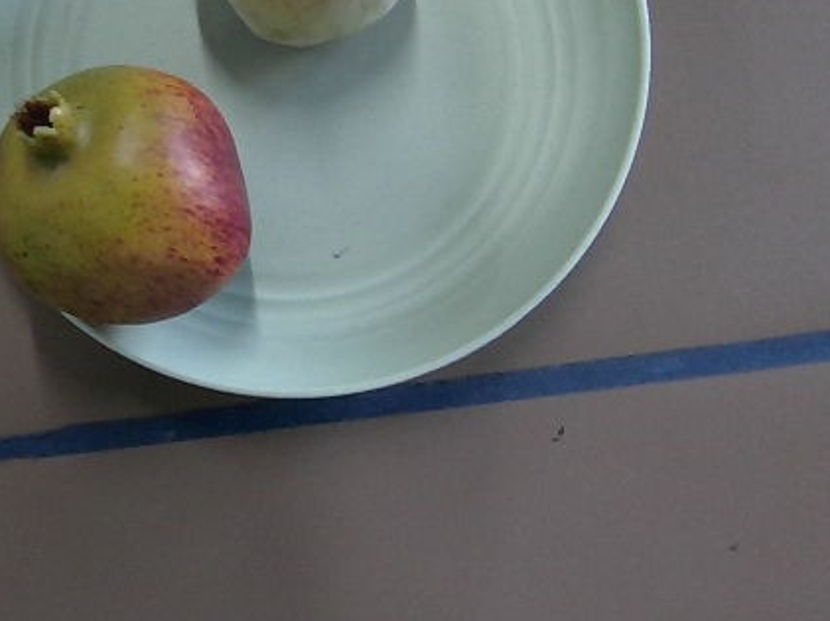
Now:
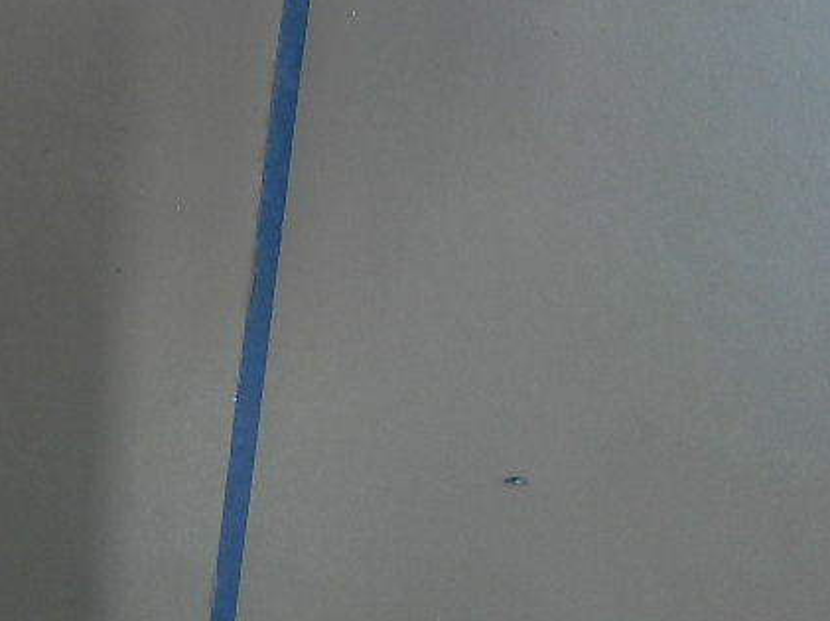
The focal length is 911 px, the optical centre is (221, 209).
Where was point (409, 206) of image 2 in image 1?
out of view
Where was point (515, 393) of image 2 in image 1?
out of view
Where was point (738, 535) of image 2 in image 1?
out of view
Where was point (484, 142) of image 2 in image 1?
out of view
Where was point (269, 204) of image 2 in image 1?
out of view
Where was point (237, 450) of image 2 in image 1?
out of view
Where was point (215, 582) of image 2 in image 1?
out of view
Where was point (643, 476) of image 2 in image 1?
out of view
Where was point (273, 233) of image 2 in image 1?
out of view
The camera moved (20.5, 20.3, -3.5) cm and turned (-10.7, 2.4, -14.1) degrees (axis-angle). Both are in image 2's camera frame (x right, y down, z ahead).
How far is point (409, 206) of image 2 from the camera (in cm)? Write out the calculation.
Match in image 1: out of view, so can't triangulate
Estimated depth ≈ 35.9 cm
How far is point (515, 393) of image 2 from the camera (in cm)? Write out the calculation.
Match in image 1: out of view, so can't triangulate
Estimated depth ≈ 36.2 cm
